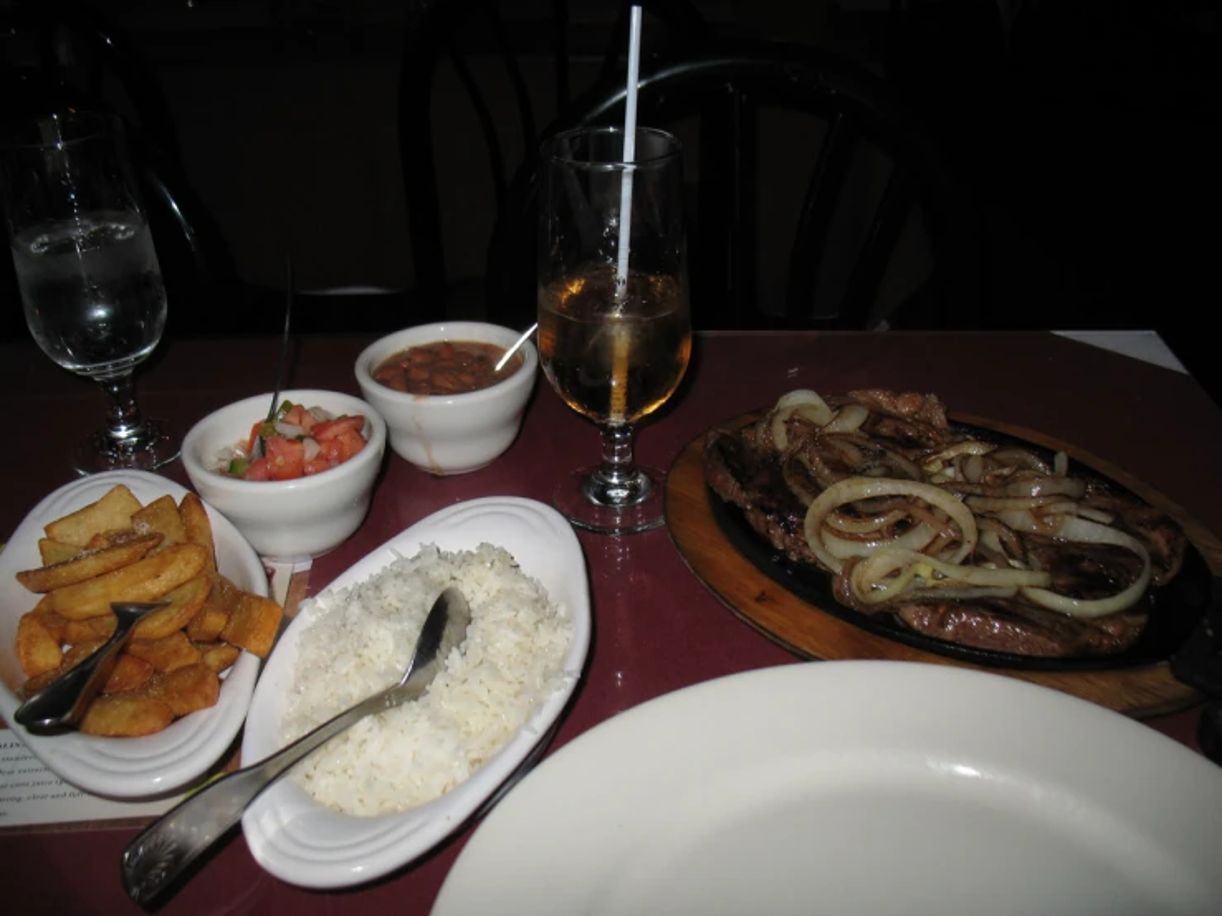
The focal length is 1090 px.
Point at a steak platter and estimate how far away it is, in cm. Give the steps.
Location: (948, 523)
Opposite edges: (706, 440), (1156, 605)
Span in pixels = √((1156 - 706)² + (605 - 440)²) = 479 px
Physical span ≈ 23.5 cm
Depth = focal length × physical span / span in pixels = 1090 × 23.5 / 479 = 53.5 cm
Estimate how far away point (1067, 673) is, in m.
0.457
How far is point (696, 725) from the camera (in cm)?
37.1
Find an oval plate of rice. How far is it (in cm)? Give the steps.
Location: (434, 731)
Opposite edges: (272, 873), (559, 516)
Span in pixels = √((559 - 272)² + (873 - 516)²) = 458 px
Physical span ≈ 18.6 cm
Depth = focal length × physical span / span in pixels = 1090 × 18.6 / 458 = 44.3 cm
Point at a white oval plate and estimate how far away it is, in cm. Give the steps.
Location: (424, 827)
Opposite edges: (285, 880), (556, 513)
Span in pixels = √((556 - 285)² + (880 - 513)²) = 456 px
Physical span ≈ 16.3 cm
Depth = focal length × physical span / span in pixels = 1090 × 16.3 / 456 = 39.0 cm
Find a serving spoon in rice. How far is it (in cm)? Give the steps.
Location: (248, 782)
Opposite edges: (123, 885), (470, 614)
Span in pixels = √((470 - 123)² + (885 - 614)²) = 440 px
Physical span ≈ 15.2 cm
Depth = focal length × physical span / span in pixels = 1090 × 15.2 / 440 = 37.7 cm
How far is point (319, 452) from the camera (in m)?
0.566
